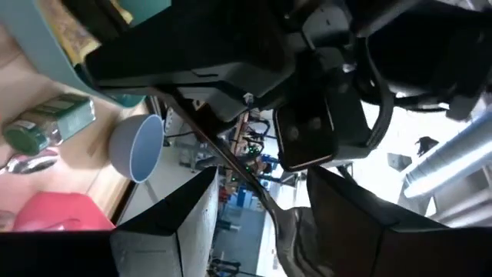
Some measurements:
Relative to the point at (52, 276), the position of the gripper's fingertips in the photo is higher.
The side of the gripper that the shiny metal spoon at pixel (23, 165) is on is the left.
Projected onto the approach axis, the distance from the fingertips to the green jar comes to 19.9 cm.
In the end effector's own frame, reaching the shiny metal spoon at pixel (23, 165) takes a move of 29.0 cm to the left, 8.8 cm down and 18.5 cm forward.
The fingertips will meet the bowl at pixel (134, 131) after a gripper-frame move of 22.3 cm to the left, 10.3 cm down and 35.8 cm forward.
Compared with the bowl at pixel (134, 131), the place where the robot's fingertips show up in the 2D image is lower.
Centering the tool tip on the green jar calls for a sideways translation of 25.5 cm to the left.
